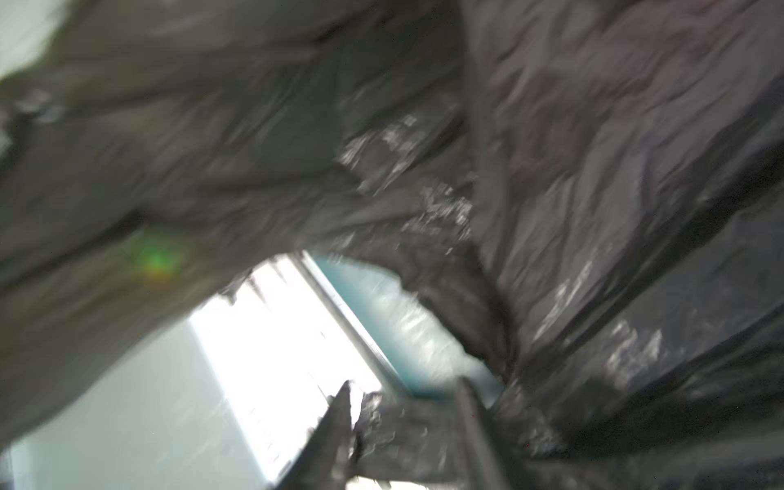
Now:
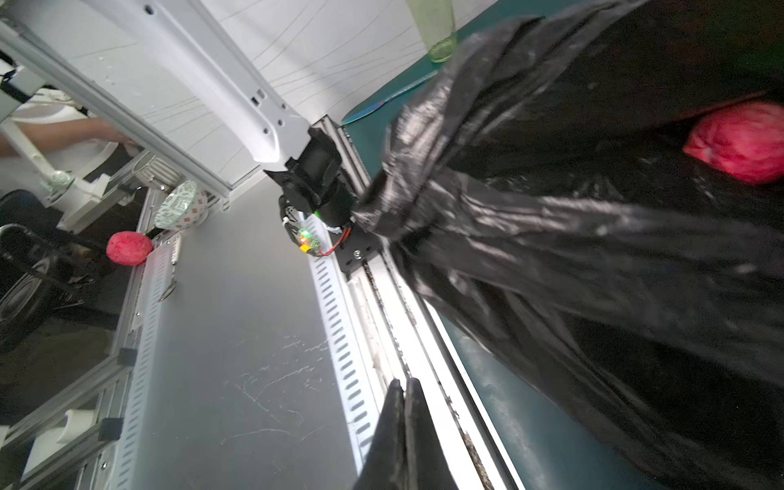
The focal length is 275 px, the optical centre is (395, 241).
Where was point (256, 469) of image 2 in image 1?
out of view
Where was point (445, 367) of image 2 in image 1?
[383, 381]
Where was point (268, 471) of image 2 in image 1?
out of view
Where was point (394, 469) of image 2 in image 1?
on the gripper
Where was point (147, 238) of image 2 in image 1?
out of view
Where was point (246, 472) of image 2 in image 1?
out of view
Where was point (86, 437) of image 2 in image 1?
out of view
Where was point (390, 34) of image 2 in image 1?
out of view
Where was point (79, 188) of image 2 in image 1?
out of view
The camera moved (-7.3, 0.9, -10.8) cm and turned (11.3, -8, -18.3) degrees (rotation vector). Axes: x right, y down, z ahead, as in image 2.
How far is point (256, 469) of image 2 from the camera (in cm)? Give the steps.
Same point in image 1: out of view, so can't triangulate
Estimated depth ≈ 32.0 cm
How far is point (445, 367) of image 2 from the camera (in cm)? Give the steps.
Same point in image 1: (383, 381)
Lens distortion: small, but non-square pixels can throw off triangulation
Estimated depth ≈ 29.8 cm
